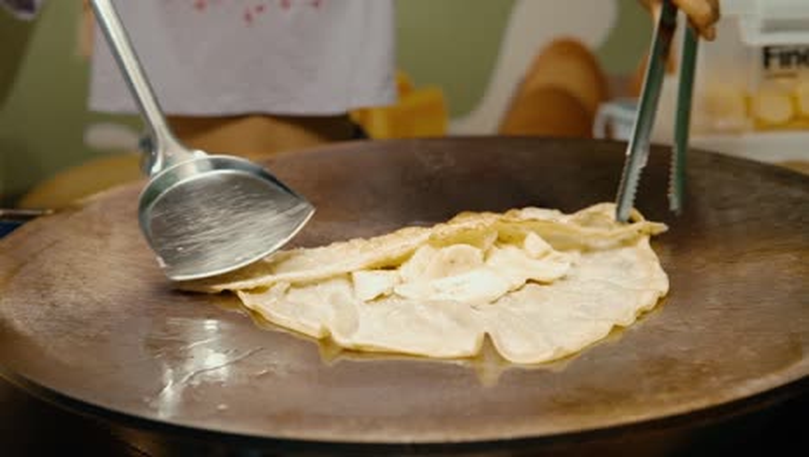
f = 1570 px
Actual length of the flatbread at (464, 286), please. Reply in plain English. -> Somewhere around 31.0 cm.
